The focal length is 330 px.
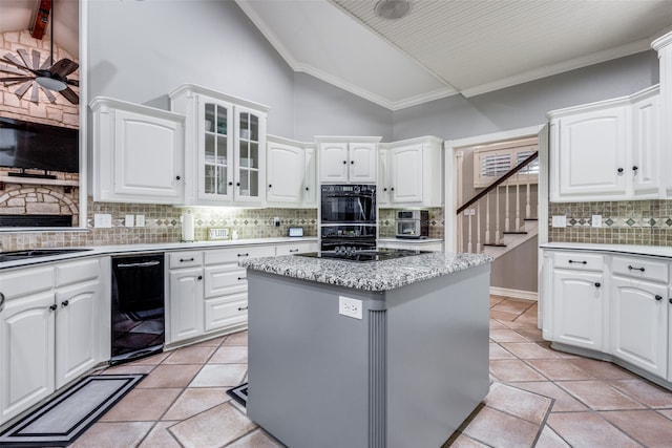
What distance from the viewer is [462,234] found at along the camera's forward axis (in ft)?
17.1

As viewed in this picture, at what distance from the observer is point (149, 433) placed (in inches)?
66.2

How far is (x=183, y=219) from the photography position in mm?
3268

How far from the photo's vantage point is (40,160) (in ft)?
9.02

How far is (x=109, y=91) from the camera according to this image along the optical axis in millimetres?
2904

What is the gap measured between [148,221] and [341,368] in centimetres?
261

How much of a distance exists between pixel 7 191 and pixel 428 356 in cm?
344

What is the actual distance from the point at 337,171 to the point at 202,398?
112 inches

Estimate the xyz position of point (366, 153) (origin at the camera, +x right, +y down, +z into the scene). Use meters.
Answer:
(0.40, -0.90, 4.17)

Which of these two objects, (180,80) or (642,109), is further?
(180,80)

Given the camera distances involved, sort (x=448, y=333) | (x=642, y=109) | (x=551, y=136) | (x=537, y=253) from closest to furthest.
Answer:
(x=448, y=333), (x=642, y=109), (x=551, y=136), (x=537, y=253)

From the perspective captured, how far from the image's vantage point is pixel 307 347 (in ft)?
4.74

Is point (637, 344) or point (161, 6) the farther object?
point (161, 6)

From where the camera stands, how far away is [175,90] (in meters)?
3.12

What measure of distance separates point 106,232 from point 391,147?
338 cm

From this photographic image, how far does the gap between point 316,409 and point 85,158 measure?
2813mm

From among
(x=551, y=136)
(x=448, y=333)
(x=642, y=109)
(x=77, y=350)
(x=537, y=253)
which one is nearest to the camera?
(x=448, y=333)

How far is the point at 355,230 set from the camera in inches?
161

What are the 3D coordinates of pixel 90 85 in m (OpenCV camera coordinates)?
(-2.11, -1.19, 2.81)

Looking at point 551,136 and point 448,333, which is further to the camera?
point 551,136

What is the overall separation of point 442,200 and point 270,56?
294 cm

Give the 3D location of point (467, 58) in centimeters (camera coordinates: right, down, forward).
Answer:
(132, -166, 327)

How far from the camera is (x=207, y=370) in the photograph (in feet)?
7.83
